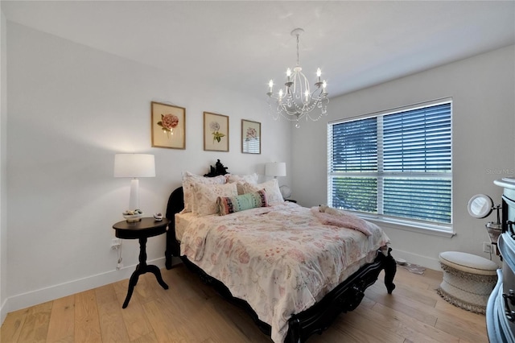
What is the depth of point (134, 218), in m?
2.188
